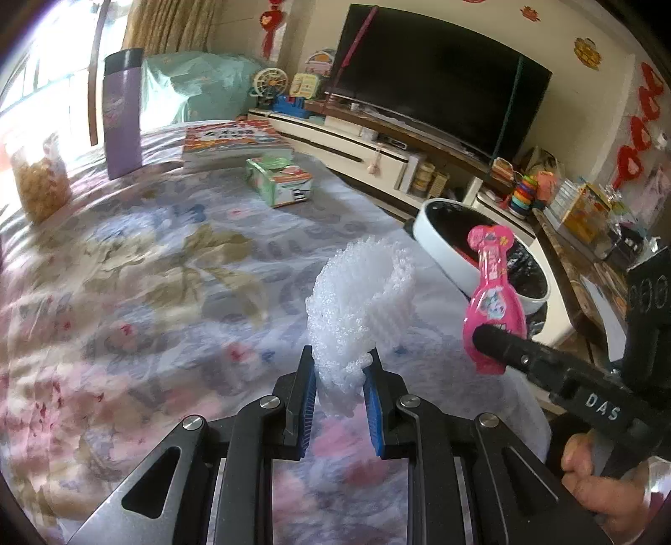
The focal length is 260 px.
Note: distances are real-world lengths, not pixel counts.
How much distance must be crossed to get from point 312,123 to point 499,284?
1.53 meters

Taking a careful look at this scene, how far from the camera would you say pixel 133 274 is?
153 millimetres

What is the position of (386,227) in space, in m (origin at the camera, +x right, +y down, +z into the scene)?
(0.049, -0.064, 0.264)

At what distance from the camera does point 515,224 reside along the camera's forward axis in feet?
3.55

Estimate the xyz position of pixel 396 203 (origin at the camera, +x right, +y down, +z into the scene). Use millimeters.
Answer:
(319, -477, 1370)

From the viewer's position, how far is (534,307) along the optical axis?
0.22m

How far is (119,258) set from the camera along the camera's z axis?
0.16 m

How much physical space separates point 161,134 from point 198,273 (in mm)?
442

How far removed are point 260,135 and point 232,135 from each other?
4.6cm

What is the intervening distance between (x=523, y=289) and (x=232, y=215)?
38.3 cm

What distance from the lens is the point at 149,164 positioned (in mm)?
271

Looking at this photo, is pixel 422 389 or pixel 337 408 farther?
pixel 422 389

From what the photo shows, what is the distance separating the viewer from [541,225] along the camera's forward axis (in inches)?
29.56

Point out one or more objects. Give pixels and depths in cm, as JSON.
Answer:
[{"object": "floral-clothed bench", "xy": [146, 294], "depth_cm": 14.8}]

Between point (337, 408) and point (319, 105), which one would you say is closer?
point (337, 408)

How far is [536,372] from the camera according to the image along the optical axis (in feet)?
0.34

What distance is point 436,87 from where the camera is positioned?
100.1cm
